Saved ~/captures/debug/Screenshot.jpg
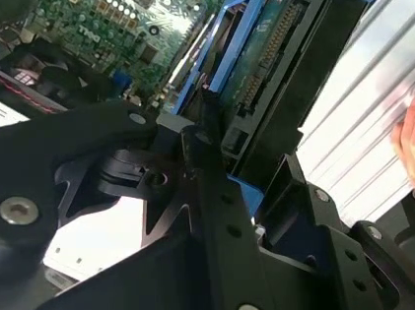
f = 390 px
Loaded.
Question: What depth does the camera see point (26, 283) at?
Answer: Around 0.068 m

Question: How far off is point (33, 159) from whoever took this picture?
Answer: Around 0.080 m

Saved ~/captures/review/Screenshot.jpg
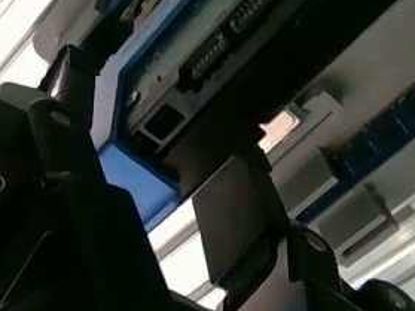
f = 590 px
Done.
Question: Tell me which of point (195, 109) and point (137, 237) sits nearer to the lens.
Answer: Point (137, 237)

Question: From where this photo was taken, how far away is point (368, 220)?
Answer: Around 0.315 m

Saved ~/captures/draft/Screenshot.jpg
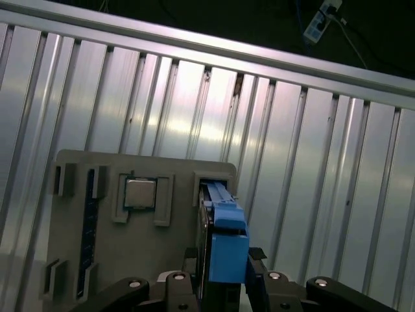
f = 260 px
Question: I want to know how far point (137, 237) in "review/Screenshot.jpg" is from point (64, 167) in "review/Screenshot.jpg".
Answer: Around 0.021 m

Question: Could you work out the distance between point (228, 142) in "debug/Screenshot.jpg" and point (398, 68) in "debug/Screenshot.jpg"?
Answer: Around 0.409 m

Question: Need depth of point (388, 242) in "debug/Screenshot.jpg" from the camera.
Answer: Around 0.112 m

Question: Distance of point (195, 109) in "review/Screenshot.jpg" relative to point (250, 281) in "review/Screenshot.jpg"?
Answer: Around 0.038 m

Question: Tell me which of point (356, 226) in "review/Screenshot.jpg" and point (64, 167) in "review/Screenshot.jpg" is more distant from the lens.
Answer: Point (356, 226) in "review/Screenshot.jpg"

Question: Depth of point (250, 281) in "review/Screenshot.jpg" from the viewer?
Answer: Around 0.123 m

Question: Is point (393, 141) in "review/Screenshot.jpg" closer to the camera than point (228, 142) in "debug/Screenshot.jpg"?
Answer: No

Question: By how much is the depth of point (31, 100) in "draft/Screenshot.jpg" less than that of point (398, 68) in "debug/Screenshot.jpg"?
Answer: 0.158 m

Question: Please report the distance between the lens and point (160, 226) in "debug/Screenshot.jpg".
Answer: Around 0.104 m

